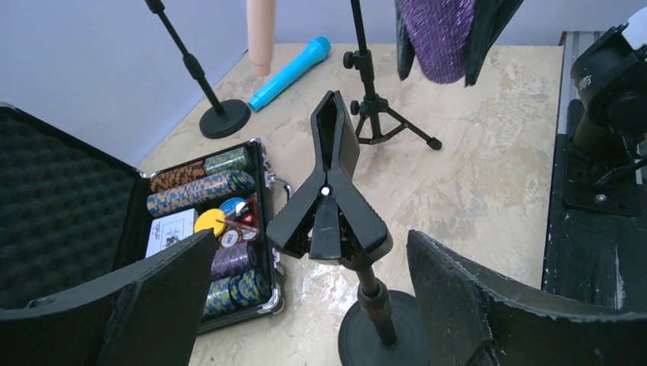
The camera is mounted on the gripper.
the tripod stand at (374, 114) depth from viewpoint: 18.6 inches
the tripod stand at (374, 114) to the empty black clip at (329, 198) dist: 14.0 inches
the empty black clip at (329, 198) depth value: 5.5 inches
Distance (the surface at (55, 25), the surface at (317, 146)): 25.0 inches
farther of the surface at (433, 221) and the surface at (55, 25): the surface at (55, 25)
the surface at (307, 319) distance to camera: 15.1 inches
